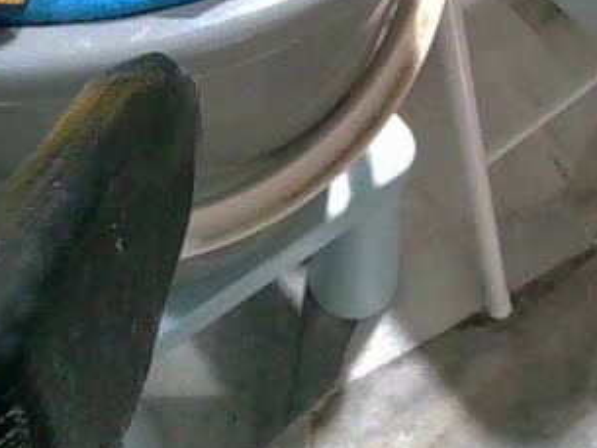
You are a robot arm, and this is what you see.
which farther the spot at pixel (137, 366) vs the spot at pixel (425, 388): The spot at pixel (425, 388)
closer one (the spot at pixel (157, 85), the spot at pixel (525, 243)): The spot at pixel (157, 85)
the spot at pixel (81, 251) depth (from camera): 6.9 centimetres
d(the spot at pixel (137, 366), the spot at pixel (525, 243)): 80.0 centimetres
real distance the spot at pixel (529, 276) to the spot at pixel (157, 85): 78.4 centimetres
which farther the spot at pixel (529, 276) vs the spot at pixel (263, 180): The spot at pixel (529, 276)
